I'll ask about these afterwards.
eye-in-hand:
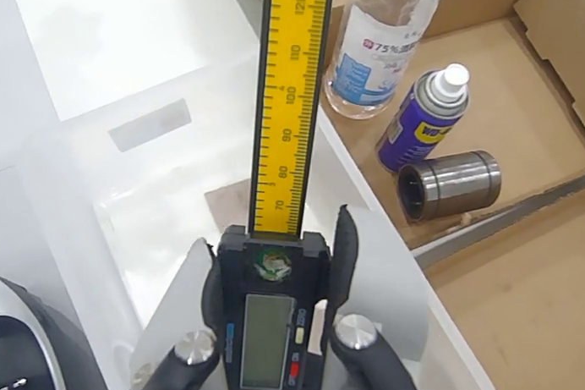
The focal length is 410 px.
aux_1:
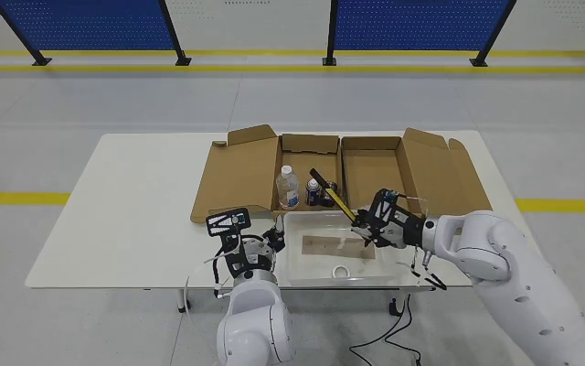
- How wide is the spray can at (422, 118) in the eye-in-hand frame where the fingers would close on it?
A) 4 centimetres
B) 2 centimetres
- A)
